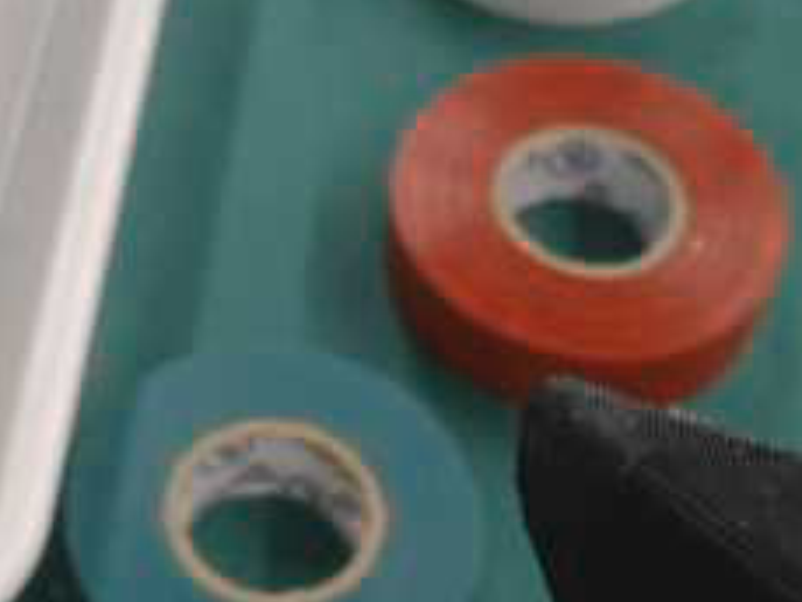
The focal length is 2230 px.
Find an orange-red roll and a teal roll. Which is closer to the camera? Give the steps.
Orange-red roll: pixel (544, 127), depth ≈ 42.4 cm
Teal roll: pixel (302, 425), depth ≈ 37.9 cm
Depths: 37.9 < 42.4
Closer: teal roll
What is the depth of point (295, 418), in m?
0.381
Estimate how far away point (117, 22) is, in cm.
40.5
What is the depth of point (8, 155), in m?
0.439
